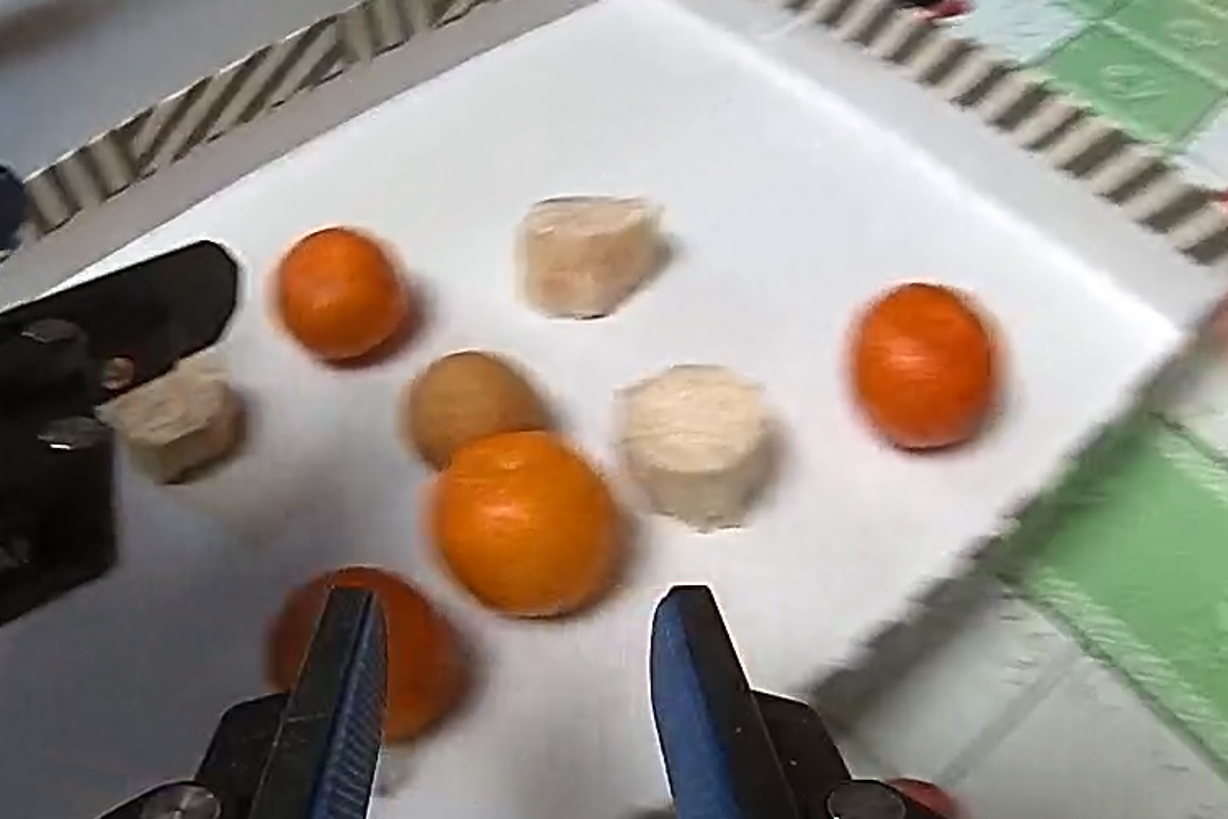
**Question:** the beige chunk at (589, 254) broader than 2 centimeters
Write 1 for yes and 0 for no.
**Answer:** 1

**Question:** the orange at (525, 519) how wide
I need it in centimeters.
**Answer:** 3.3 centimeters

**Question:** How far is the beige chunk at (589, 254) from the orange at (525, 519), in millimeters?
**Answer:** 77 millimeters

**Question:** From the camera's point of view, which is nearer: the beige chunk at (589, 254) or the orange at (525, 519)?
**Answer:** the orange

